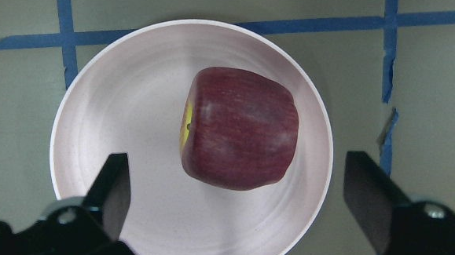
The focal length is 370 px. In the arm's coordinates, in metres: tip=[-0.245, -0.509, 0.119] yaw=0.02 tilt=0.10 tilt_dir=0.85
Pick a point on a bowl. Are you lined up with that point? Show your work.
Bowl: at (122, 105)
Where the gripper would land: (228, 135)
Gap right in the image ≈ -0.071 m
Gap up in the image ≈ 0.002 m
Image right, in the arm's axes = (cos(yaw), sin(yaw)) = (cos(0.02), sin(0.02)) = (1.000, 0.020)
Image up, in the arm's axes = (-sin(yaw), cos(yaw)) = (-0.020, 1.000)
Move = gap right × image right + gap up × image up = -0.071 × (1.000, 0.020) + 0.002 × (-0.020, 1.000) = (-0.071, 0.001) m
Goal = tip + move = (-0.245, -0.509) + (-0.071, 0.001) = (-0.316, -0.508) m
Distance to move = √((-0.071)² + 0.001²) = 0.071 m
Lined up (within 0.02 m)? 0.071 ≥ 0.02, so no
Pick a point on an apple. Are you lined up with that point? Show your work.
Apple: at (239, 126)
Where the gripper would land: (228, 135)
Gap right in the image ≈ 0.006 m
Gap up in the image ≈ 0.005 m
Image right, in the arm's axes = (cos(yaw), sin(yaw)) = (cos(0.02), sin(0.02)) = (1.000, 0.020)
Image up, in the arm's axes = (-sin(yaw), cos(yaw)) = (-0.020, 1.000)
Move = gap right × image right + gap up × image up = 0.006 × (1.000, 0.020) + 0.005 × (-0.020, 1.000) = (0.006, 0.005) m
Goal = tip + move = (-0.245, -0.509) + (0.006, 0.005) = (-0.239, -0.504) m
Distance to move = √(0.006² + 0.005²) = 0.008 m
Lined up (within 0.02 m)? 0.008 < 0.02, so yes
